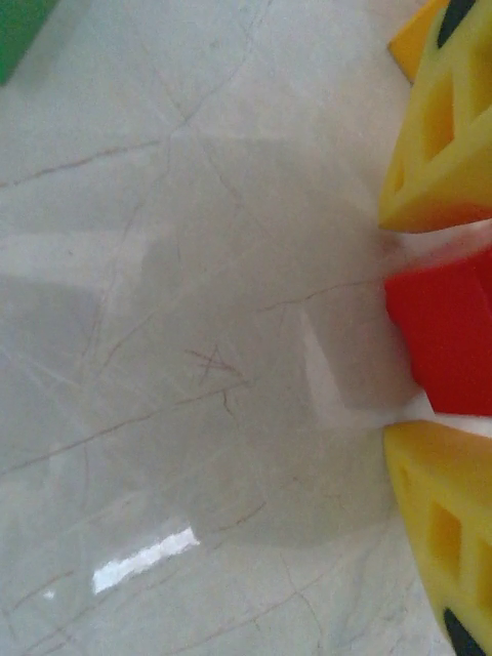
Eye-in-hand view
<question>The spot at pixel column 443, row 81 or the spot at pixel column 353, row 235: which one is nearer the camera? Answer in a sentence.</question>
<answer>That would be the spot at pixel column 443, row 81.</answer>
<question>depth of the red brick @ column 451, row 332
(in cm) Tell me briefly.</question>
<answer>Roughly 7.8 centimeters.</answer>
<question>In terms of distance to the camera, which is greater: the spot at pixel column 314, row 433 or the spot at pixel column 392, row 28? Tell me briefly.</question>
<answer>Looks like the spot at pixel column 392, row 28.</answer>
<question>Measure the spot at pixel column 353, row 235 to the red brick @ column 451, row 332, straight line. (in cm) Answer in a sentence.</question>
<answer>My estimate is 2.9 centimeters.</answer>
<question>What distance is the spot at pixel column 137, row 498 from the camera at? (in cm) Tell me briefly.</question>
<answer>Depth: 6.1 centimeters.</answer>
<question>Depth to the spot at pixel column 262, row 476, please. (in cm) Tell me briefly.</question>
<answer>Roughly 7.2 centimeters from the viewpoint.</answer>
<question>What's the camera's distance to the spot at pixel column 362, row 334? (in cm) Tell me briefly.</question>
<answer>8.6 centimeters, roughly.</answer>
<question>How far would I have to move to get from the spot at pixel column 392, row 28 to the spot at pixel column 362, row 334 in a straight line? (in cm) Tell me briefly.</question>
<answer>Estimated: 8.1 centimeters.</answer>
